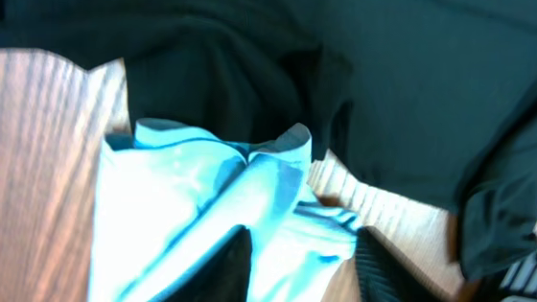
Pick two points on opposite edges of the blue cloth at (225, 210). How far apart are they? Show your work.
True size: about 16.8 cm
Endpoints: (95, 210), (345, 210)
Size in the image = 345 - 95 = 250 px
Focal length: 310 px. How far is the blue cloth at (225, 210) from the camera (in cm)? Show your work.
Depth = focal length * true size / size in the image = 310 * 16.8 / 250 = 20.8 cm
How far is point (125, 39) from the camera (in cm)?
14.2
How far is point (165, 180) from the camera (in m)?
0.194
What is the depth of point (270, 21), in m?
0.174
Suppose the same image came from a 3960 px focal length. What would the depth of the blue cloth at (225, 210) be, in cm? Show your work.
Depth = focal length * true size / size in the image = 3960 * 16.8 / 250 = 266.1 cm
